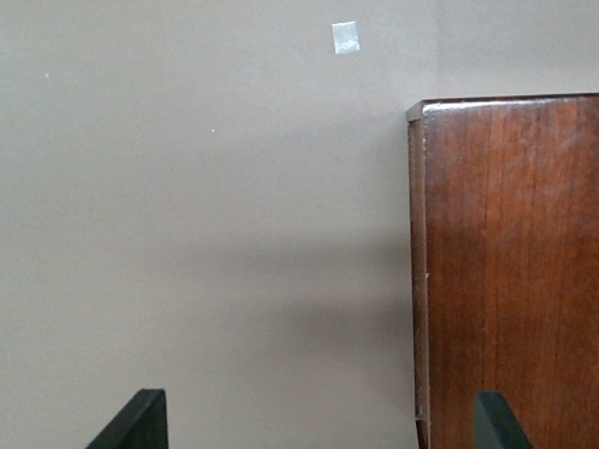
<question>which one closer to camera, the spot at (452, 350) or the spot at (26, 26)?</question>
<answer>spot at (452, 350)</answer>
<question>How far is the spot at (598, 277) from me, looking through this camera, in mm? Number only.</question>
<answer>321</answer>
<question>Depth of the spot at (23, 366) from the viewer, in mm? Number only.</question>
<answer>632</answer>
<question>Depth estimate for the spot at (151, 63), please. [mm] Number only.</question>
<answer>551</answer>
